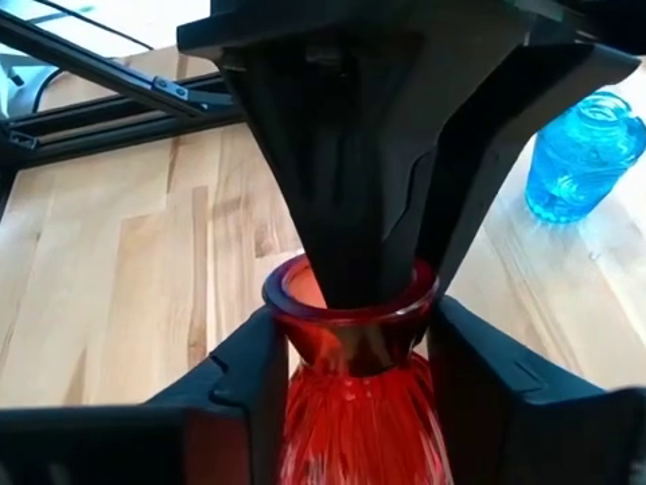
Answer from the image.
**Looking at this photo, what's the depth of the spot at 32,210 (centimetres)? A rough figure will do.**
46 centimetres

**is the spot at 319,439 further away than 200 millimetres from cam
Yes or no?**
No

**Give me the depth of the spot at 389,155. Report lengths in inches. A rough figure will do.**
3 inches

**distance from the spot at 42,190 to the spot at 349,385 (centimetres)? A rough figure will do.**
50 centimetres

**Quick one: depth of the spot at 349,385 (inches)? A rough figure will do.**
4 inches

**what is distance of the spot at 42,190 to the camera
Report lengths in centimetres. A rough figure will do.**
47 centimetres

